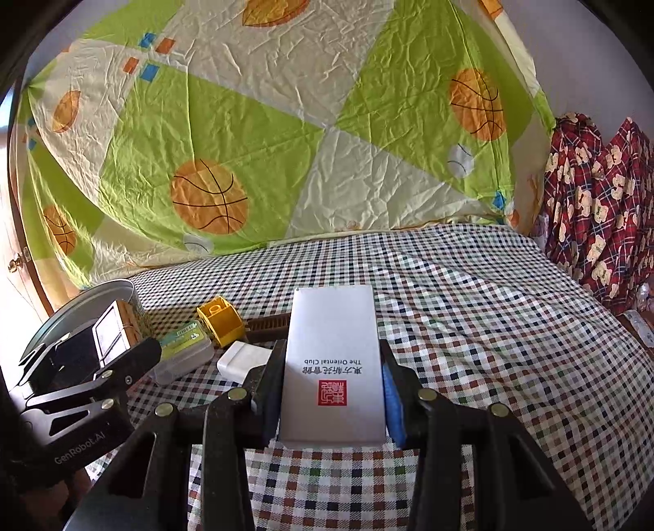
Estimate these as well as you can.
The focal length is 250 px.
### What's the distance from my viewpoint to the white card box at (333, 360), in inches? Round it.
4 inches.

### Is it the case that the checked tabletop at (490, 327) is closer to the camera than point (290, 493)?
No.

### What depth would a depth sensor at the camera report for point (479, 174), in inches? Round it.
16 inches.

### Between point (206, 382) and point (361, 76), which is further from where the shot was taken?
Point (361, 76).

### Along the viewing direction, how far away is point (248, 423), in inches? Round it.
3 inches.

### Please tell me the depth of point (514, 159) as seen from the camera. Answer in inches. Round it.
15 inches.

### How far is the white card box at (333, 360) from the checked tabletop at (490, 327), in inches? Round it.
8 inches.

